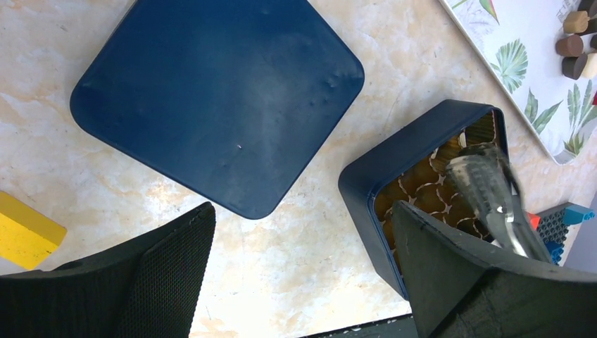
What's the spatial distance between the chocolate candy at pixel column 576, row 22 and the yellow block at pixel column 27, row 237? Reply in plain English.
Between the chocolate candy at pixel column 576, row 22 and the yellow block at pixel column 27, row 237, the distance is 61.2 cm.

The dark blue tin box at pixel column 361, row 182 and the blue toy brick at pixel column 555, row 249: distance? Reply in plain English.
As the crow flies, the dark blue tin box at pixel column 361, row 182 to the blue toy brick at pixel column 555, row 249 is 48.7 cm.

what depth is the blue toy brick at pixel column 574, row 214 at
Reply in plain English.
The blue toy brick at pixel column 574, row 214 has a depth from the camera of 53.8 cm.

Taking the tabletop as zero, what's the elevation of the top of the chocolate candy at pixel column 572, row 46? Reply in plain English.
Measured up from the tabletop, the highest point of the chocolate candy at pixel column 572, row 46 is at 2.6 cm.

